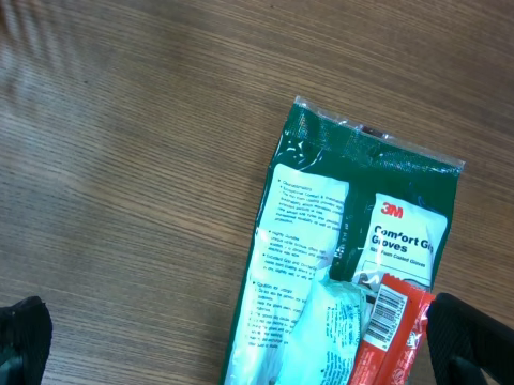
The fingertips will meet the red tube-like pack located at column 392, row 340 after a gripper-frame move of 78 mm right, 81 mm down and 61 mm forward.
Measured sideways from the fingers, the position of the green packet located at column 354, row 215 is 71 mm right.
Only counting the approach direction, the green packet is forward of the fingertip plane by 128 mm.
